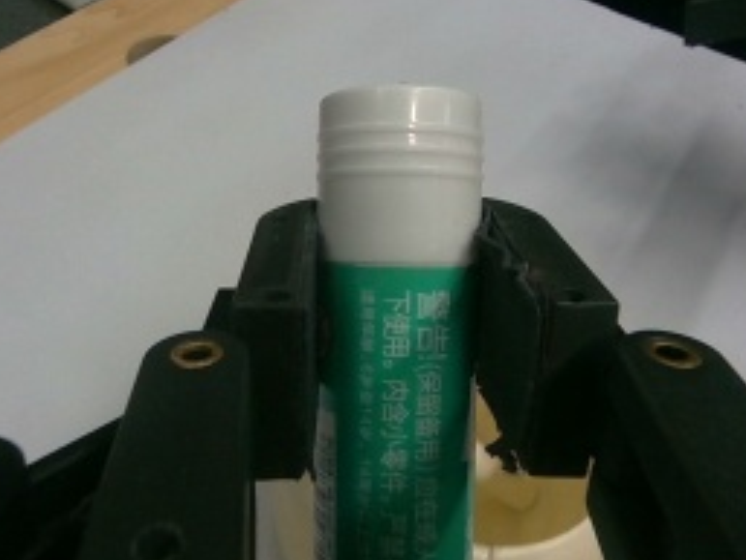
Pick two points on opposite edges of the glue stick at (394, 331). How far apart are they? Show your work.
True size ≈ 1.9 cm
Opposite edges: (330, 331), (469, 333)
Size in the image = √((469 − 330)² + (333 − 331)²) = 139 px
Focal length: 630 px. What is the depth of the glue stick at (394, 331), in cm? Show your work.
Distance = focal length × true size / size in the image = 630 × 1.9 / 139 = 8.6 cm
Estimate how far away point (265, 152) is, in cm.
35.7
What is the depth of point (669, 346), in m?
0.069
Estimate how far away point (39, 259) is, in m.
0.298
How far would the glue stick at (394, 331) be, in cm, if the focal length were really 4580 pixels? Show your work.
Distance = focal length × true size / size in the image = 4580 × 1.9 / 139 = 62.6 cm
